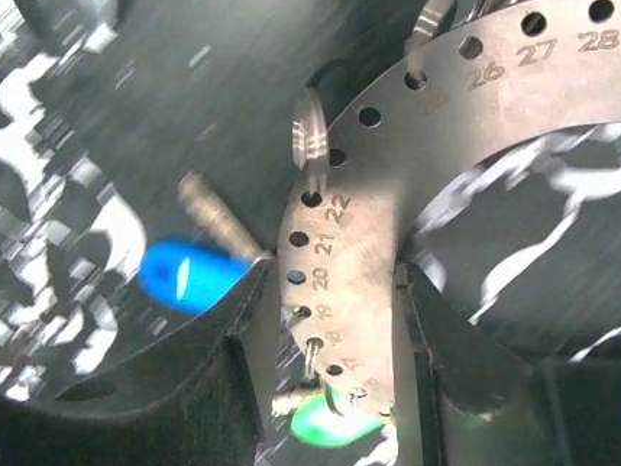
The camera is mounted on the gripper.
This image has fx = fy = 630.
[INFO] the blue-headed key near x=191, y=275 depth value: 7.0 in
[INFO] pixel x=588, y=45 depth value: 4.4 in
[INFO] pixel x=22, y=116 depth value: 6.2 in
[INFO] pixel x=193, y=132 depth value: 5.9 in
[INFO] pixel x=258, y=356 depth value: 4.3 in
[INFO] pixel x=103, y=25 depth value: 5.4 in
